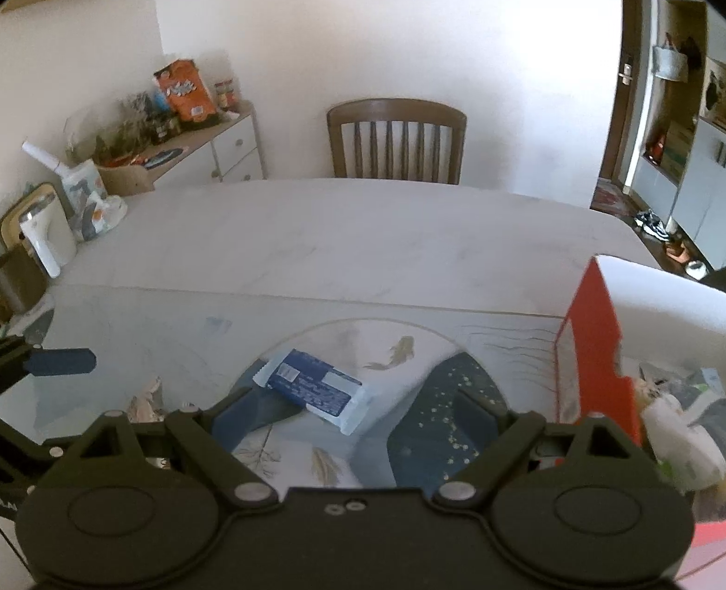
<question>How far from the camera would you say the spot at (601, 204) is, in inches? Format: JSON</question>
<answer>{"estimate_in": 83.0}</answer>
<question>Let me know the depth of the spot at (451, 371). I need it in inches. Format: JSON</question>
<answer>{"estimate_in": 11.6}</answer>
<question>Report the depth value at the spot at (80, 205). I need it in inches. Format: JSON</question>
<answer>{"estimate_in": 22.0}</answer>
